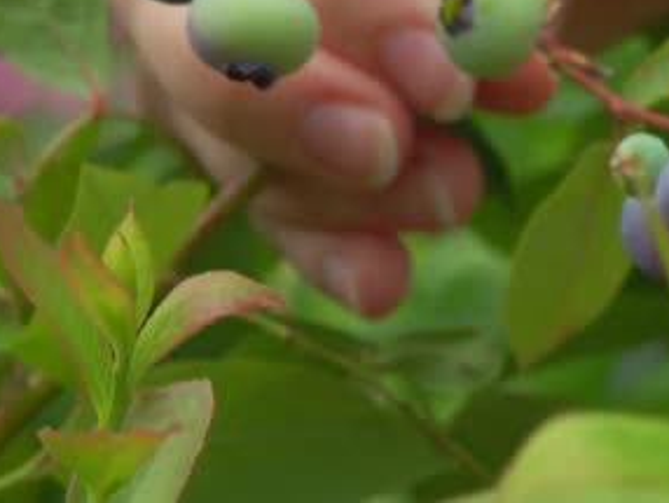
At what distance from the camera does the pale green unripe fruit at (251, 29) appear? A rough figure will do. 304 mm
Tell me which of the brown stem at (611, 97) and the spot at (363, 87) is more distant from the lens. the spot at (363, 87)
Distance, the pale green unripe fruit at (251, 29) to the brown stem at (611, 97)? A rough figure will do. 38 mm
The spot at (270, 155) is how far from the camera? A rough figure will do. 369 mm
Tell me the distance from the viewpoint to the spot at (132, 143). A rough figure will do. 425 mm
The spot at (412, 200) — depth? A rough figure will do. 389 mm
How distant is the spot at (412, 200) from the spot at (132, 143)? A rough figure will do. 55 mm
